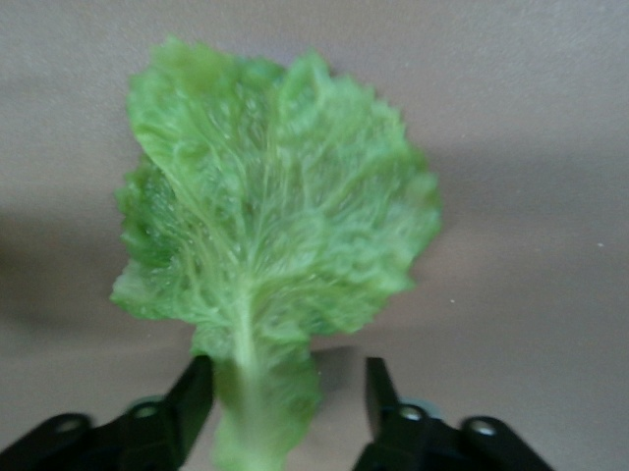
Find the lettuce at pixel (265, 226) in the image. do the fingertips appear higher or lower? lower
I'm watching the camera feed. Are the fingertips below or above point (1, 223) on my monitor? below
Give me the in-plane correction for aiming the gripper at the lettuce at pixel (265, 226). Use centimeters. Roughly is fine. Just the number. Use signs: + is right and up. [-1, 7]
